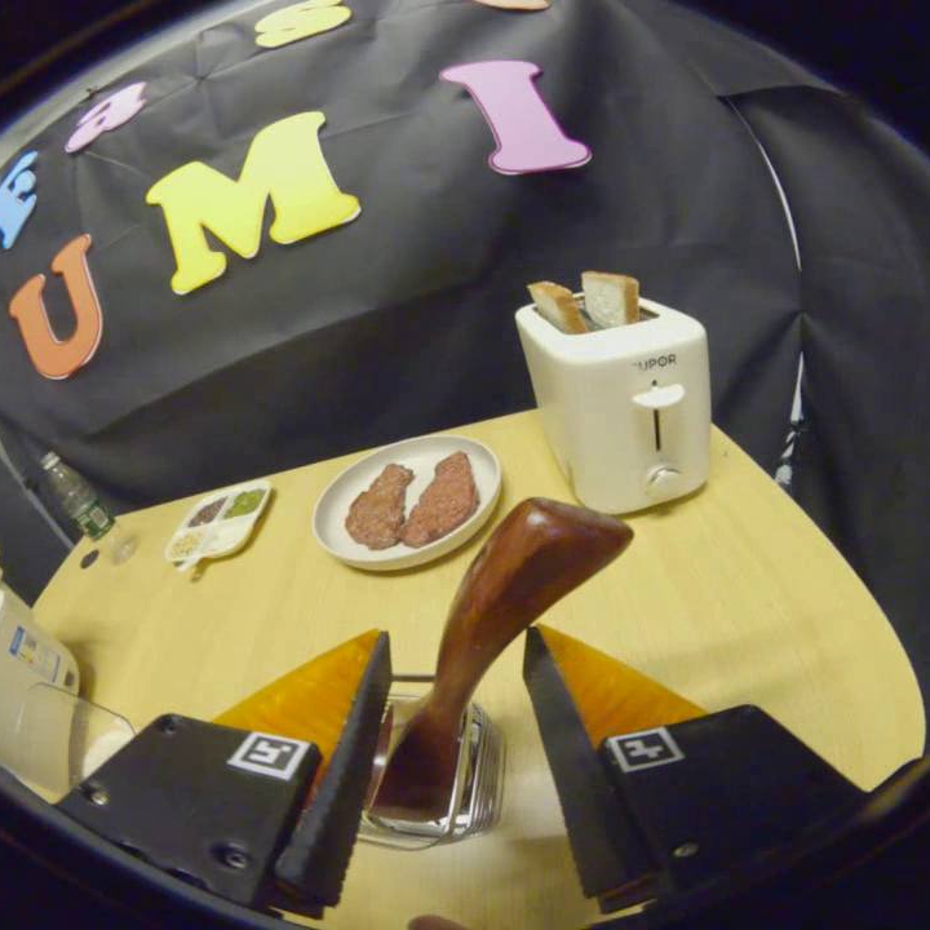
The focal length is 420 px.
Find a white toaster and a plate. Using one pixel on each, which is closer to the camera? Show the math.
White toaster: at (621, 379), depth ≈ 25.2 cm
Plate: at (415, 454), depth ≈ 50.3 cm
Comparison: 25.2 < 50.3
Answer: white toaster
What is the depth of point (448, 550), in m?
0.354
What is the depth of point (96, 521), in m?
0.476
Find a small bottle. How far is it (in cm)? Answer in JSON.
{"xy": [98, 514], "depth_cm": 48.2}
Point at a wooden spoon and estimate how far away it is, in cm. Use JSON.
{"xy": [500, 585], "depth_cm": 10.5}
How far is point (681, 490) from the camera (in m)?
0.303
